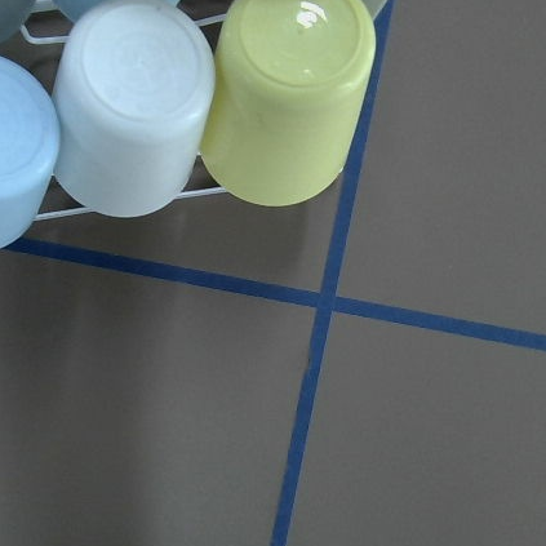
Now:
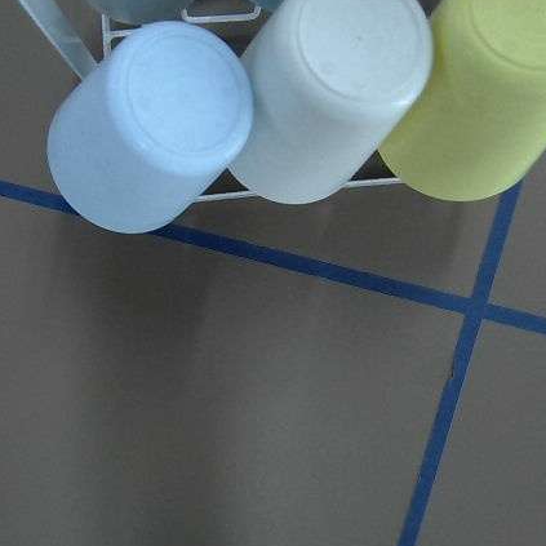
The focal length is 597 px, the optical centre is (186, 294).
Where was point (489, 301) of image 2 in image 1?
[337, 294]
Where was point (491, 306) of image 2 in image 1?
[339, 299]
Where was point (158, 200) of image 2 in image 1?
out of view
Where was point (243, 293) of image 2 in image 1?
[109, 303]
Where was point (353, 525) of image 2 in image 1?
[230, 516]
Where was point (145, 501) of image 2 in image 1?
[29, 514]
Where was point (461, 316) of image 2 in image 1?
[313, 310]
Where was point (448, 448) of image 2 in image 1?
[311, 434]
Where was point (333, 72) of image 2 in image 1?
[119, 97]
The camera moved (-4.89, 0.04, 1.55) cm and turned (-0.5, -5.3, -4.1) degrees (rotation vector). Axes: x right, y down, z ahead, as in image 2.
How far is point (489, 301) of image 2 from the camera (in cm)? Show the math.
Same point in image 1: (337, 294)
Lens distortion: small
Corrected for the turn = (337, 294) rotated by (0.5, 5.3, 4.1) degrees = (397, 302)
Parallax in x = 397 − 489 = -92 px
Pixels from centre = 397 − 186 = 211 px
Depth = (focal length × move right − pixels from centre × move ahead) ÷ parallax = (597 × (-4.89) − 211 × 1.55) ÷ (-92) = (-2919.33 − 327.05) ÷ (-92) = -3246.38 ÷ (-92) = 35.3 cm
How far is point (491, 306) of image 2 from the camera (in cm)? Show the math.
Same point in image 1: (339, 299)
Lens distortion: small
Corrected for the turn = (339, 299) rotated by (0.5, 5.3, 4.1) degrees = (399, 307)
Parallax in x = 399 − 491 = -92 px
Pixels from centre = 399 − 186 = 213 px
Depth = (focal length × move right − pixels from centre × move ahead) ÷ parallax = (597 × (-4.89) − 213 × 1.55) ÷ (-92) = (-2919.33 − 330.15) ÷ (-92) = -3249.48 ÷ (-92) = 35.3 cm
